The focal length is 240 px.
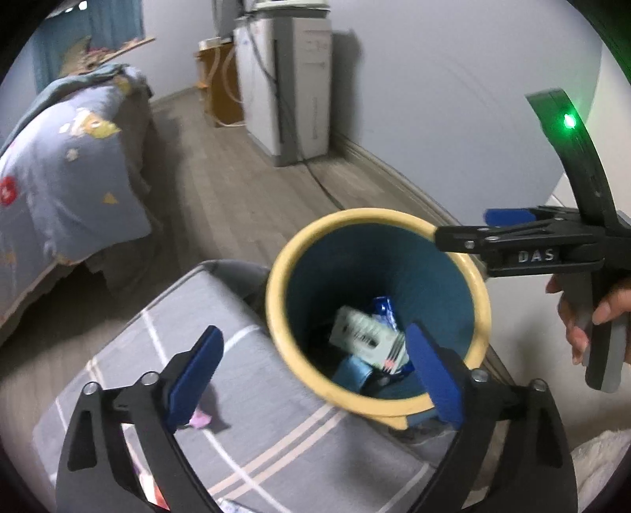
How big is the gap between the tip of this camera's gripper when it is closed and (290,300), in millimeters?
143

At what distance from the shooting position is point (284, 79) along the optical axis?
609mm

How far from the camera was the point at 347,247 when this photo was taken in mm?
346

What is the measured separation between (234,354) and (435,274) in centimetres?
28.8

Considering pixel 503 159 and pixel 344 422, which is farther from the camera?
pixel 503 159

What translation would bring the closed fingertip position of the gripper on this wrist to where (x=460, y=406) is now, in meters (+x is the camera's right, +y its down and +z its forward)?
(0.046, 0.011, -0.075)

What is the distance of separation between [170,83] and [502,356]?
3378mm

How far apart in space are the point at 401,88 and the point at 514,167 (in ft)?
1.25

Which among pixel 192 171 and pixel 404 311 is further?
pixel 192 171

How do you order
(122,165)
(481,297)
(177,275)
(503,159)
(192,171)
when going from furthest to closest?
(192,171)
(177,275)
(503,159)
(122,165)
(481,297)

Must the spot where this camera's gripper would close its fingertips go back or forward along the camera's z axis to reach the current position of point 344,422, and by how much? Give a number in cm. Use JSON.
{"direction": "forward", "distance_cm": 6.4}

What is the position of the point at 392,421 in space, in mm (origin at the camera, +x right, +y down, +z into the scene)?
(68, 142, 173)

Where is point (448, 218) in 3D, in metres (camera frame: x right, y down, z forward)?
(0.376, -0.120, 0.609)

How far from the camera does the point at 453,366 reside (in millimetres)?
73

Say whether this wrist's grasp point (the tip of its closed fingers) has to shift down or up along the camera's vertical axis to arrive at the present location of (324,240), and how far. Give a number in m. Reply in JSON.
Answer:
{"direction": "up", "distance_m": 0.061}

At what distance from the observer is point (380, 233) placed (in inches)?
13.25

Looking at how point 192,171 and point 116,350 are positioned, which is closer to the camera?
point 116,350

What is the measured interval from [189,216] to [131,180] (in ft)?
0.78

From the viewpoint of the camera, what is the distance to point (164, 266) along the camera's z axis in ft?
1.93

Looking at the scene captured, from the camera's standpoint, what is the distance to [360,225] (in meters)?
0.33

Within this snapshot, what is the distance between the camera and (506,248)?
0.10 meters

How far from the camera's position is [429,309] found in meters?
0.35

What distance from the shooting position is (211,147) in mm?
1015

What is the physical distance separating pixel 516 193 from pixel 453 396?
0.56 metres

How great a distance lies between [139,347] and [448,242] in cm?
34.6

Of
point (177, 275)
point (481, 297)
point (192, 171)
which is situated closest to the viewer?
point (481, 297)

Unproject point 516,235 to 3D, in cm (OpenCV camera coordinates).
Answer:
(11.1, -1.4, 10.0)
